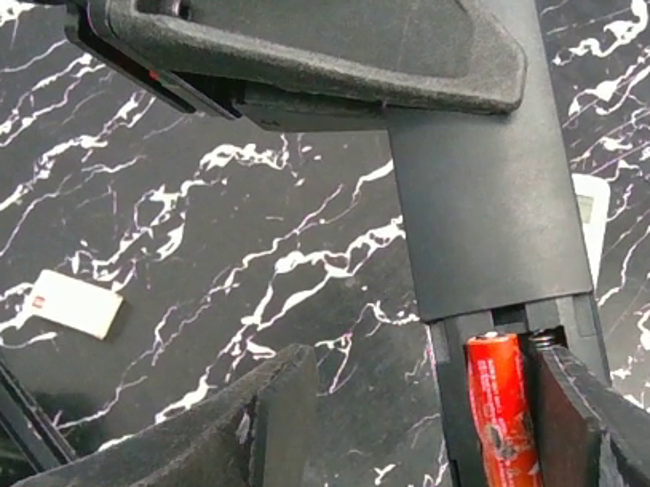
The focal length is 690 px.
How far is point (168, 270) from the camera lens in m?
0.516

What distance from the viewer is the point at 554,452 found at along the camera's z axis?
11.4 cm

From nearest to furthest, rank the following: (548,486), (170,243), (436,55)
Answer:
(548,486) < (436,55) < (170,243)

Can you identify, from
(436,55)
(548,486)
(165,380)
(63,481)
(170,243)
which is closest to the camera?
(63,481)

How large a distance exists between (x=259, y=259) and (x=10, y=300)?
17.7 centimetres

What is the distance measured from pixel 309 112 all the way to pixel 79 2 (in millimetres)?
53

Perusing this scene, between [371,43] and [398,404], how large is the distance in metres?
0.332

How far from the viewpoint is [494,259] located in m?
0.140

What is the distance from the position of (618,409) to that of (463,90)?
0.239 feet

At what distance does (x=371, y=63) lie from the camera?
146 mm

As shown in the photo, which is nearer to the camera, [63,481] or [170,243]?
[63,481]

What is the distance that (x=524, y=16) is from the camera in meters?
0.146

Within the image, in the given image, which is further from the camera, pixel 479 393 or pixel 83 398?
pixel 83 398

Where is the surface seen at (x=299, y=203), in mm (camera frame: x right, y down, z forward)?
(-16, -29, 517)

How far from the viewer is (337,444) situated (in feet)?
1.444

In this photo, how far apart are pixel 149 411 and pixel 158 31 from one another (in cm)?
37.5

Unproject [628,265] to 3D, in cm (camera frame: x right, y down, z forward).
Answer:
(20.7, 1.5, 44.6)

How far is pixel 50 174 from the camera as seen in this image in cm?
57.0

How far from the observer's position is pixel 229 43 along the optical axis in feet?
0.465

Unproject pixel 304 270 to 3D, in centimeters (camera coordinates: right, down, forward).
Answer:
(-1.2, 1.9, 49.5)

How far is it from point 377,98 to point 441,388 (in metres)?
0.063

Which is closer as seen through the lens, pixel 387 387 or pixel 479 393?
pixel 479 393

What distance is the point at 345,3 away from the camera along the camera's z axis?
14.8 cm
